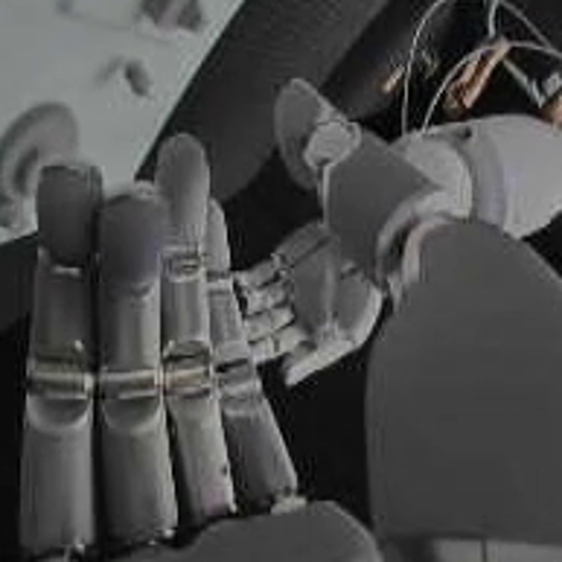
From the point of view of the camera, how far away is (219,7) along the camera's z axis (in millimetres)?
287

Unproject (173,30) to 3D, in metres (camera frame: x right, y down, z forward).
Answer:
(-0.081, -0.148, 0.263)

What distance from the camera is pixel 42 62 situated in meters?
0.185

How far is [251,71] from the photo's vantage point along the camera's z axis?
1.459 ft

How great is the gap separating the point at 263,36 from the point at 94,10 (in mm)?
249

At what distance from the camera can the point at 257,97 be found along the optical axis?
1.725ft

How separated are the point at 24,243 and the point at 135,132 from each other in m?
0.123

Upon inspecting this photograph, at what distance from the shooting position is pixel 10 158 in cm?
20.1

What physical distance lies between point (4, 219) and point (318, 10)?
1.326ft

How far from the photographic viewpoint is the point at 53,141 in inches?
8.58

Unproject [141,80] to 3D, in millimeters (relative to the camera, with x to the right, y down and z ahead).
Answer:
(-92, -104, 234)

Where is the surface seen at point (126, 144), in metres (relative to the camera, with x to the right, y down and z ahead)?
(-0.139, -0.098, 0.329)

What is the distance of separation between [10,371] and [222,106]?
1.119 feet

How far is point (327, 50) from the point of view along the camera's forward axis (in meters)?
0.604

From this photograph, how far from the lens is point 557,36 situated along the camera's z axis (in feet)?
3.277

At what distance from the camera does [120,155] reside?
0.334 m
